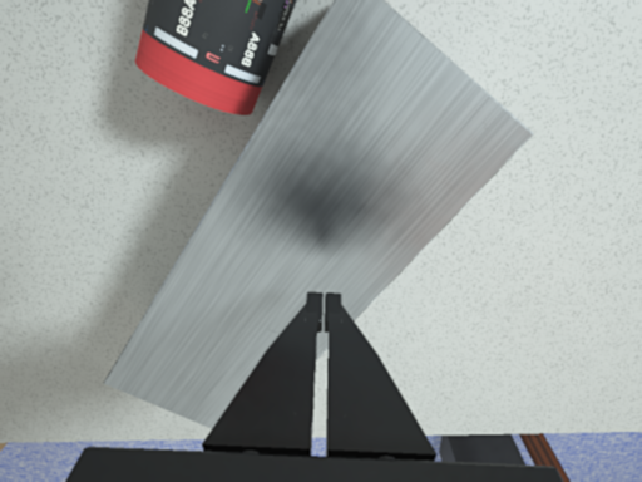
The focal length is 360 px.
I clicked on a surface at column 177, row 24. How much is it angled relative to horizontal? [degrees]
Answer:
15
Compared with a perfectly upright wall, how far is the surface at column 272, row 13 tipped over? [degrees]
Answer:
35
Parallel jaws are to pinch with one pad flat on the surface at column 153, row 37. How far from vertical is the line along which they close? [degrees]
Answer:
36
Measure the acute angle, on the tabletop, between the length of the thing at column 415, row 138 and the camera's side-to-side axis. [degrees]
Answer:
55
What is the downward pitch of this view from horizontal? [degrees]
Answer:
62
